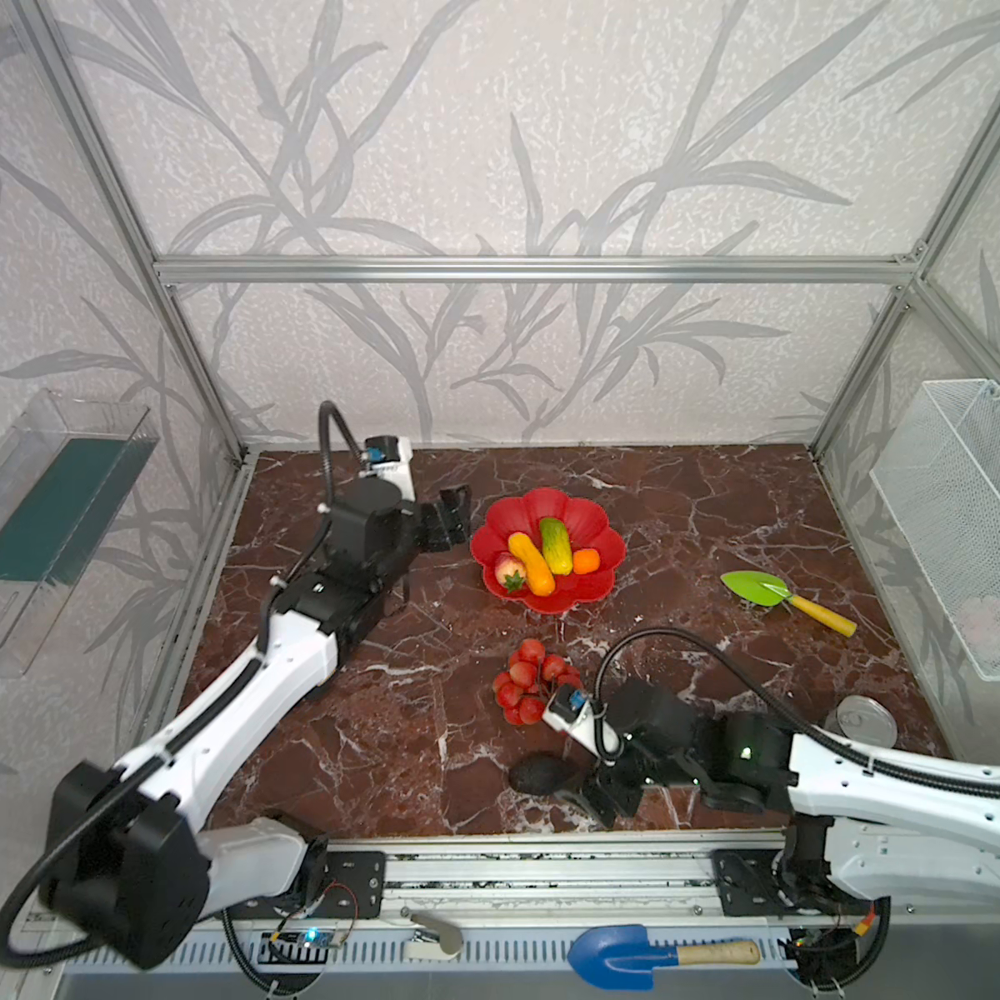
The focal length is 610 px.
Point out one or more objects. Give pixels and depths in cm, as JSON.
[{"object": "green-yellow fake cucumber", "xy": [555, 537], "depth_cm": 104.4}, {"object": "green circuit board", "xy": [280, 947], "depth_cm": 74.2}, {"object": "small grey bracket", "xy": [435, 937], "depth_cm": 71.2}]
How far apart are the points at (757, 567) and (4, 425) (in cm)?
109.9
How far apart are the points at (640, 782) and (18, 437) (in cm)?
80.9
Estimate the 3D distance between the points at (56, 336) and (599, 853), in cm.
96.5
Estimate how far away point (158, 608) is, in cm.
102.1
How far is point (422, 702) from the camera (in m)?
0.908
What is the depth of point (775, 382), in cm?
117.4
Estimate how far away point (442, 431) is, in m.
1.254
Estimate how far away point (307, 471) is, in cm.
120.4
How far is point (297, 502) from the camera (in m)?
1.156
